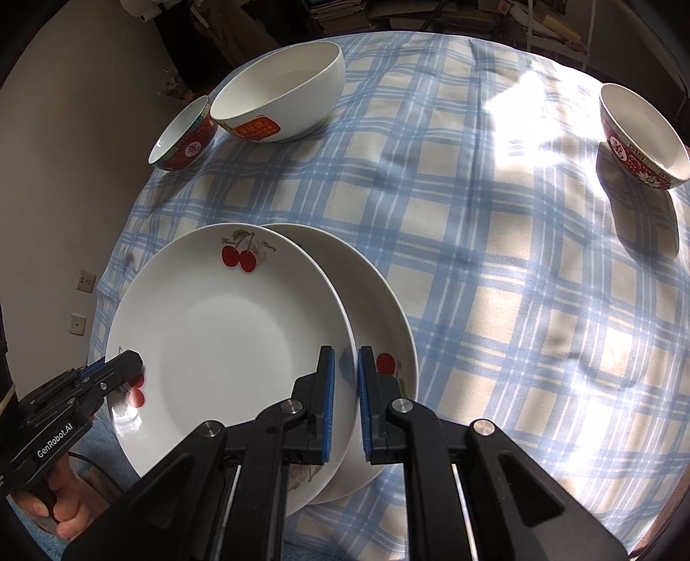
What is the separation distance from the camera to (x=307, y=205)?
0.191m

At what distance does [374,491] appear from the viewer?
13.6 cm

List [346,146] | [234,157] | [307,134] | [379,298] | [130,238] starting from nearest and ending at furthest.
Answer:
[379,298]
[346,146]
[307,134]
[234,157]
[130,238]

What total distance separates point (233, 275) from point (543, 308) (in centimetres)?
19.6

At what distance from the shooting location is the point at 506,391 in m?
0.126

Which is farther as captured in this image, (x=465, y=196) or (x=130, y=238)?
(x=130, y=238)

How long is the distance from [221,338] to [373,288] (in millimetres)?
101

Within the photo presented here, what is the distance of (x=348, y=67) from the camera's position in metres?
0.234

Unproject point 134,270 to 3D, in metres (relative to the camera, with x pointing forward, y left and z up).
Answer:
(0.275, 0.281, 0.021)

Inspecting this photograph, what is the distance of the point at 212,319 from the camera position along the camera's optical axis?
0.160 metres

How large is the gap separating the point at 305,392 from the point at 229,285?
10.4 centimetres

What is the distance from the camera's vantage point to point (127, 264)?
0.965ft

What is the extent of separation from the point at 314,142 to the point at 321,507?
29.7 cm

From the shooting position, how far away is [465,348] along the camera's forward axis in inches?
5.49

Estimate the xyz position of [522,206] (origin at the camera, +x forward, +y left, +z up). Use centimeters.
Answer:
(13.9, -11.5, 5.2)

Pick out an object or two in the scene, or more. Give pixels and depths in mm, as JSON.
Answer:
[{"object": "blue-and-cream checked tablecloth", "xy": [496, 268], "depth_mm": 141}]

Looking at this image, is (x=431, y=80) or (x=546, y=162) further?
(x=431, y=80)

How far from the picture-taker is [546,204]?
0.133 metres
